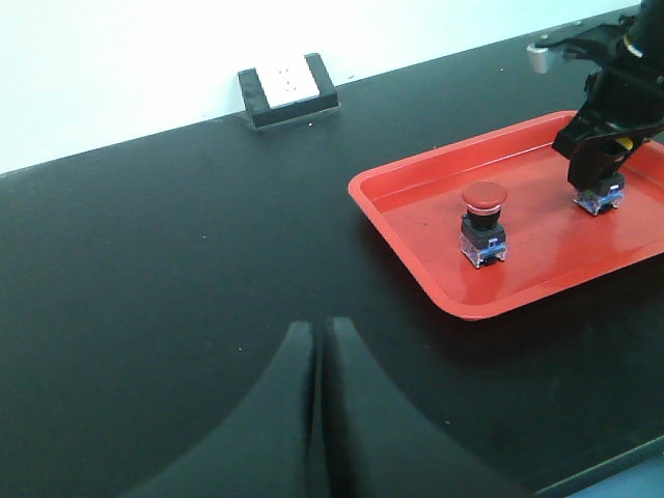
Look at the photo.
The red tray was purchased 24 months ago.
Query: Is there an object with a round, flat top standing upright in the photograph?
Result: Yes, an object with a round, flat top is standing upright.
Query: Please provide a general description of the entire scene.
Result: A red tray rests on a dark table, holding a small upright component with a red round cap and another small component beneath a black mechanical gripper on the right. A black object with a white panel sits towards the back of the table, in front of a pale background. Blurred dark gripper parts are visible in the lower centre.
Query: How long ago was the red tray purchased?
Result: The red tray was purchased 24 months ago.
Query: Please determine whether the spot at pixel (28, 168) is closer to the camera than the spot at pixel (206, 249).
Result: no
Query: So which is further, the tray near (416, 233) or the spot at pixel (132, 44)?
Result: spot at pixel (132, 44)
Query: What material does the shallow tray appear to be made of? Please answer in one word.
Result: Plastic
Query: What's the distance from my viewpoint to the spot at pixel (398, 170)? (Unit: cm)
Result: 60.6
